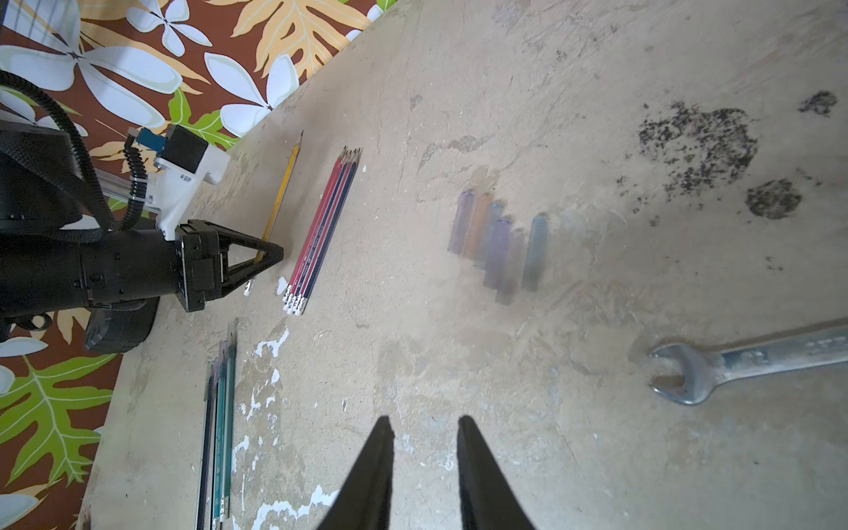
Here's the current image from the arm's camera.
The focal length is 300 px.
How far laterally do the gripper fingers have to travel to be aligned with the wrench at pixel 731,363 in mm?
Right 141 millimetres.
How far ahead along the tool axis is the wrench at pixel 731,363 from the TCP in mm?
Approx. 42 millimetres.
